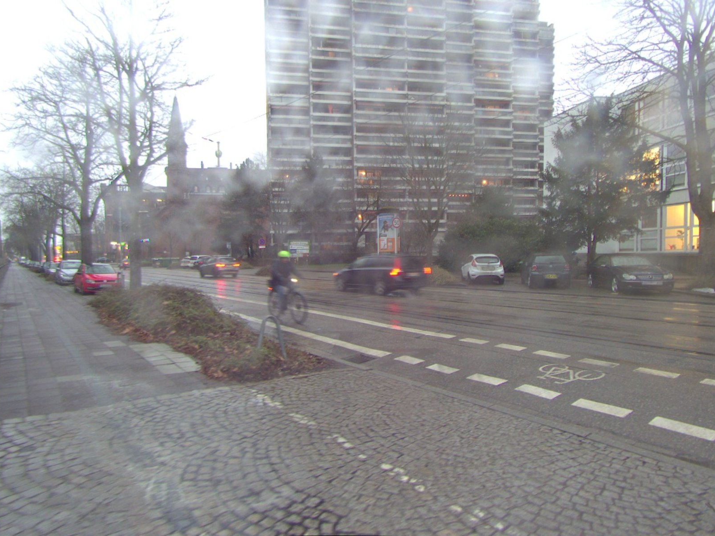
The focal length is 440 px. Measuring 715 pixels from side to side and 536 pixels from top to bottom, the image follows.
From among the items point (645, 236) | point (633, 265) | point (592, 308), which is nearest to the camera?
point (592, 308)

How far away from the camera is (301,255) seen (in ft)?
166

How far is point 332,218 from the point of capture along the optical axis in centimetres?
5924

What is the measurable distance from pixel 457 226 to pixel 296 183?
15406 mm

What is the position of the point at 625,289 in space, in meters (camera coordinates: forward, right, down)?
(16.26, 9.67, 0.76)

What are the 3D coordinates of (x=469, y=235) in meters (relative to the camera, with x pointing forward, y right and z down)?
(29.58, 7.44, -2.09)

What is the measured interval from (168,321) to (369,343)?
13.2 ft

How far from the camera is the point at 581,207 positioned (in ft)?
78.3

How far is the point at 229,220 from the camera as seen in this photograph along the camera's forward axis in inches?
2430

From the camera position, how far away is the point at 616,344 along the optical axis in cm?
743

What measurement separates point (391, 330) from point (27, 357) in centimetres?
630

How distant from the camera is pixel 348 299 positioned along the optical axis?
580 inches

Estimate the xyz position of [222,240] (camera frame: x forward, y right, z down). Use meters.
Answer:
(64.43, -19.94, -3.83)

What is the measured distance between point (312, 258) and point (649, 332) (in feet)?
146

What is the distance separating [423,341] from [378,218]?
20512 millimetres

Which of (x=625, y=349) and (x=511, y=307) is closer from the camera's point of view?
(x=625, y=349)

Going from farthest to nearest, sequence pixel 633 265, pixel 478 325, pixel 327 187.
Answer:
pixel 327 187 → pixel 633 265 → pixel 478 325

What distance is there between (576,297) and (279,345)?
35.4ft

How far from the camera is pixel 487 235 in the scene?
2819 cm

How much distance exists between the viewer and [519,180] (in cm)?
5939

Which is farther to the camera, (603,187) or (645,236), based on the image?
(645,236)

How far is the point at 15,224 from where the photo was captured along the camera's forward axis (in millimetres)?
31780
